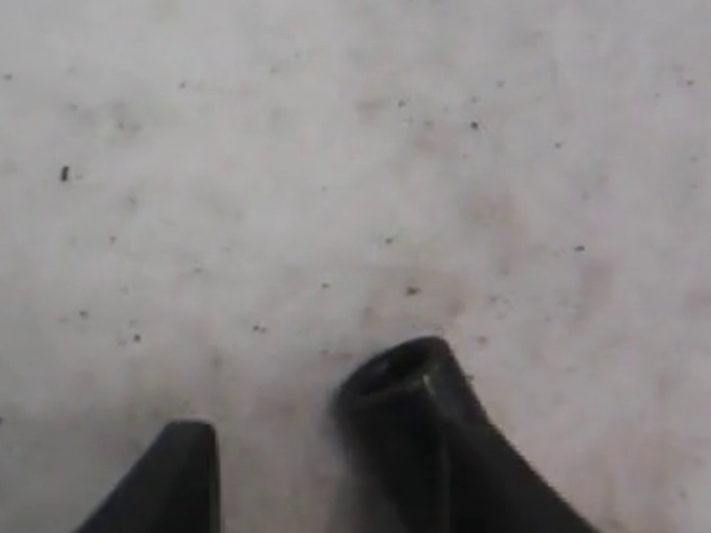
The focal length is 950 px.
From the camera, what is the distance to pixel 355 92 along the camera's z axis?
5.52 inches

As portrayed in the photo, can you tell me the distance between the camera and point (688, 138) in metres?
0.160

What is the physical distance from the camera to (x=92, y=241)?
5.05 inches

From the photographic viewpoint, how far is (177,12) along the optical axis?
0.429 feet

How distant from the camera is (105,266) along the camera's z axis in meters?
0.129

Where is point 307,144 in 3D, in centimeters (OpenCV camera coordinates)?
(-0.7, -1.8, 13.8)

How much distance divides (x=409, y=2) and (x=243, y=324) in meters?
0.054

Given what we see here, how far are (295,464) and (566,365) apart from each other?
1.84 inches

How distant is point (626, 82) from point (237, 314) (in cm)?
7.4

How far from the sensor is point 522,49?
0.149 meters

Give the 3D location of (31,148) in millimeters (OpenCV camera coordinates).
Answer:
(-43, -16, 125)

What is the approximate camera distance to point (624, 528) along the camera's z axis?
0.159 m

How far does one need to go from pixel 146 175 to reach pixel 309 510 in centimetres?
5.4

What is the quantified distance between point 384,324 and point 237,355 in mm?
23

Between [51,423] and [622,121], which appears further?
[622,121]

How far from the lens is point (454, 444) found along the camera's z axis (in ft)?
0.367

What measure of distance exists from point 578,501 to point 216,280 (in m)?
0.069

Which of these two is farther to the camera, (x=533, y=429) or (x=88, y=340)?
(x=533, y=429)

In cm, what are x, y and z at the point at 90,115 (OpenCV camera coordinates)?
(-3.6, -2.0, 12.7)

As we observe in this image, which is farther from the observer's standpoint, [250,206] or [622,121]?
[622,121]

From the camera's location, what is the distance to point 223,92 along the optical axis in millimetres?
133
